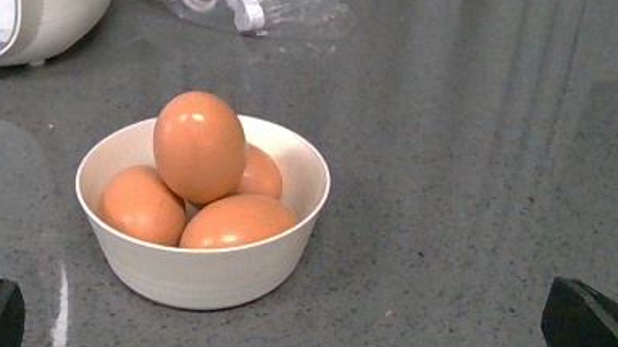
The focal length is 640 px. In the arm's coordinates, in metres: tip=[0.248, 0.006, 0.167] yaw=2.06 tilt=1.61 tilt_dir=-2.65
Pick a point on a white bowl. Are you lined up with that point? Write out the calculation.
White bowl: at (179, 278)
Spot straight below the gripper: below the image
Offset right in the image: about -0.027 m
Offset up in the image: about 0.137 m
Image right, in the arm's axes = (cos(yaw), sin(yaw)) = (cos(2.06), sin(2.06)) = (-0.470, 0.883)
Image up, in the arm's axes = (-sin(yaw), cos(yaw)) = (-0.883, -0.470)
Move = offset right * image right + offset up * image up = -0.027 * (-0.470, 0.883) + 0.137 * (-0.883, -0.470) = (-0.108, -0.088) m
Target = tip + move = (0.248, 0.006) + (-0.108, -0.088) = (0.140, -0.082) m
Length of the move = sqrt((-0.108)^2 + (-0.088)^2) = 0.139 m
Lined up (within 0.02 m)? 0.139 >= 0.02, so no
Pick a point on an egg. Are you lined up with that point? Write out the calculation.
Egg: at (197, 133)
Spot straight below the gripper: below the image
Offset right in the image: about -0.018 m
Offset up in the image: about 0.170 m
Image right, in the arm's axes = (cos(yaw), sin(yaw)) = (cos(2.06), sin(2.06)) = (-0.470, 0.883)
Image up, in the arm's axes = (-sin(yaw), cos(yaw)) = (-0.883, -0.470)
Move = offset right * image right + offset up * image up = -0.018 * (-0.470, 0.883) + 0.170 * (-0.883, -0.470) = (-0.142, -0.096) m
Target = tip + move = (0.248, 0.006) + (-0.142, -0.096) = (0.106, -0.090) m
Length of the move = sqrt((-0.142)^2 + (-0.096)^2) = 0.171 m
Lined up (within 0.02 m)? 0.171 >= 0.02, so no
